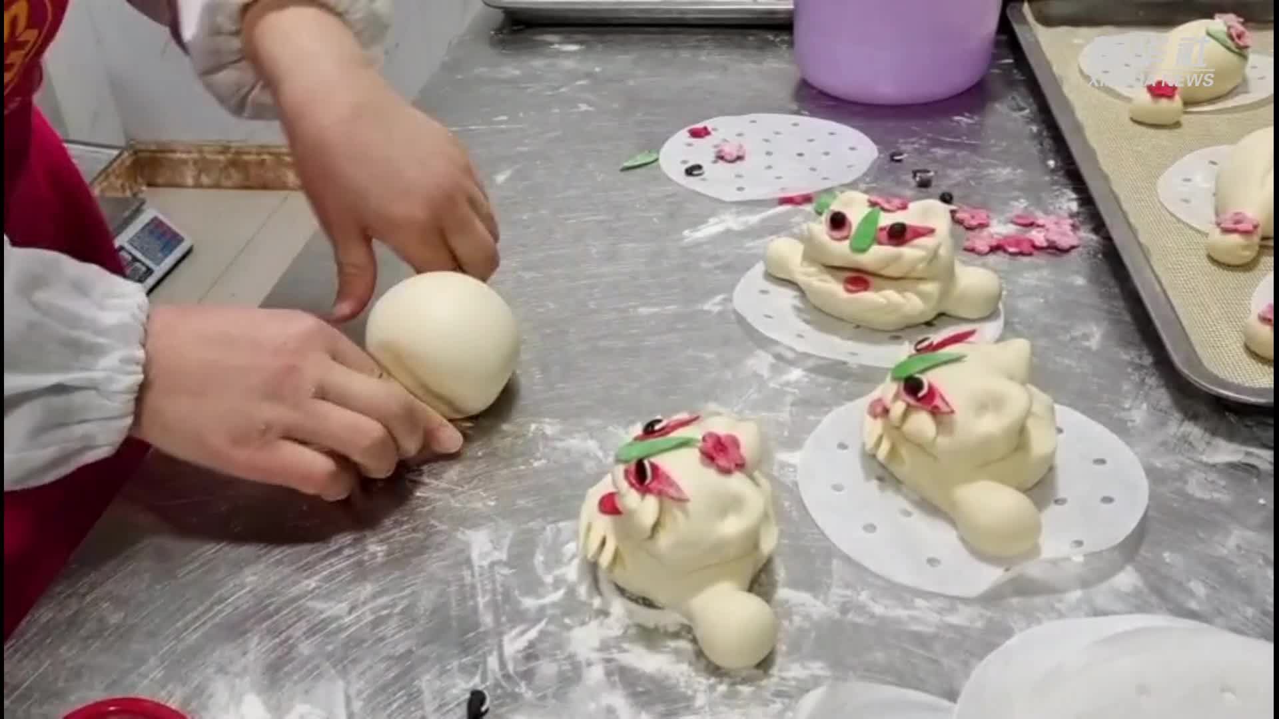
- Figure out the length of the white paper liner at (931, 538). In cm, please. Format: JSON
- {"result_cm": 15.6}
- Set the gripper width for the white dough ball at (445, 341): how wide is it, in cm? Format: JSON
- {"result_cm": 7.5}
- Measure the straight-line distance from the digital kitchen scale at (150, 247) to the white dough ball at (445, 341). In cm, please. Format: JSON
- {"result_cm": 121.6}
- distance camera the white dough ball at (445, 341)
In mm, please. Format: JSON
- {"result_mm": 890}
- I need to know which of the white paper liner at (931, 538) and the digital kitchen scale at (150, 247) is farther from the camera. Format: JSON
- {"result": "digital kitchen scale"}
